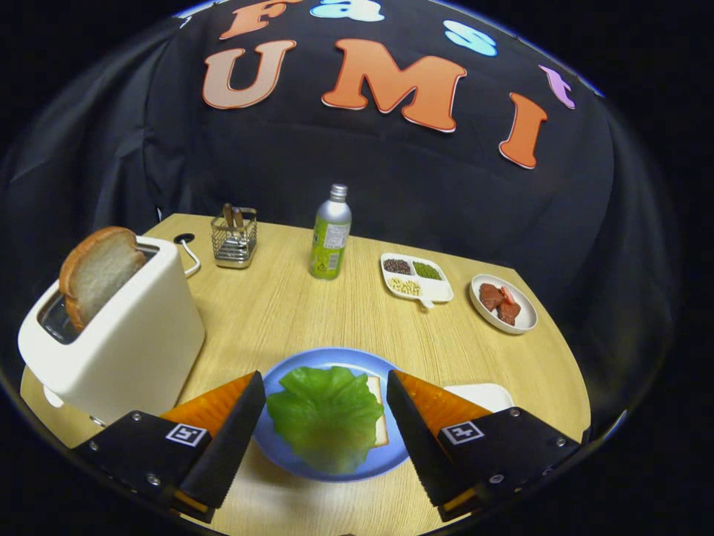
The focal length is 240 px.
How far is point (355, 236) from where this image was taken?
27.48 inches

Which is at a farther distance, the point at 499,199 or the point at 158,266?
the point at 499,199

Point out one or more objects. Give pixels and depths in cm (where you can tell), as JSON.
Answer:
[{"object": "green bottle", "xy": [331, 234], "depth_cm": 41.3}, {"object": "blue plate", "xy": [320, 359], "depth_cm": 28.4}, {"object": "leafy greens", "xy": [326, 417]}, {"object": "wire cutlery holder", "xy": [234, 238]}, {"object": "white toaster", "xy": [123, 342], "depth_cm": 10.4}, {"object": "white tray", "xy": [488, 393], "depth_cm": 29.1}]

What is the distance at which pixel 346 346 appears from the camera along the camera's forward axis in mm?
340

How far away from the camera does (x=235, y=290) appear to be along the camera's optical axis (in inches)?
15.05

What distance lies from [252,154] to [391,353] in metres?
0.692

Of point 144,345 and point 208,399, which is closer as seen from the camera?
point 208,399

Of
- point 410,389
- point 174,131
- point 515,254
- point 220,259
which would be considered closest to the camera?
point 410,389

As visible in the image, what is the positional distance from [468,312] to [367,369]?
12.14 inches

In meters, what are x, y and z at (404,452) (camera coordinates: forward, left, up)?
(0.196, -0.064, -0.237)

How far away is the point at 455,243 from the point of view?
75.7cm

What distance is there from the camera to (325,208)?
0.401m

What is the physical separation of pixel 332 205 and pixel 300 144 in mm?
351

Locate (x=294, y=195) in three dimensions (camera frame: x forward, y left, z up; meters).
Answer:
(0.680, 0.181, 0.250)

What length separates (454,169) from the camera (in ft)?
2.006

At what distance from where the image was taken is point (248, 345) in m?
0.292

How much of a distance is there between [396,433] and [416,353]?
15.8 centimetres

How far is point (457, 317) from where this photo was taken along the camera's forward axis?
467 mm
